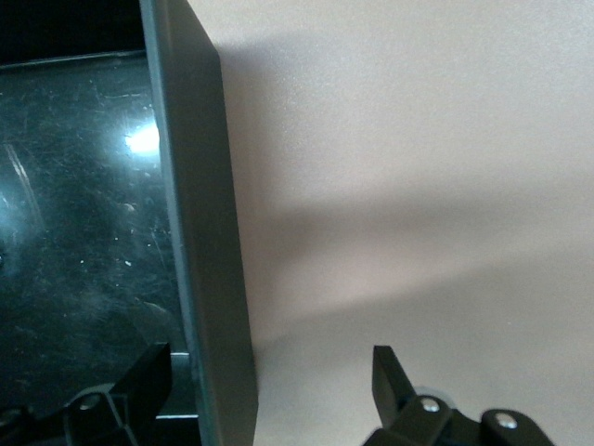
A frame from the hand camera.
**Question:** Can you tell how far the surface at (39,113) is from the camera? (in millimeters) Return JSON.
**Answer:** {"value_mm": 205}

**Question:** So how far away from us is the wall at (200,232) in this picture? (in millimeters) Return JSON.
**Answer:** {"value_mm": 119}

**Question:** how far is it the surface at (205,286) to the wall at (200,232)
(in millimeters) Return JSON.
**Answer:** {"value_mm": 18}

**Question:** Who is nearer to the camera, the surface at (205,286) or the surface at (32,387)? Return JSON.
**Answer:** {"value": "surface at (205,286)"}

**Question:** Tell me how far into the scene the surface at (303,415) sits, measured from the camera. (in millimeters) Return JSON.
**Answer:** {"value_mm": 226}

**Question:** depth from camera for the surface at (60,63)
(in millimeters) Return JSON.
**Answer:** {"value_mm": 200}

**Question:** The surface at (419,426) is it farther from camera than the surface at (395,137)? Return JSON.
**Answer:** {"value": false}

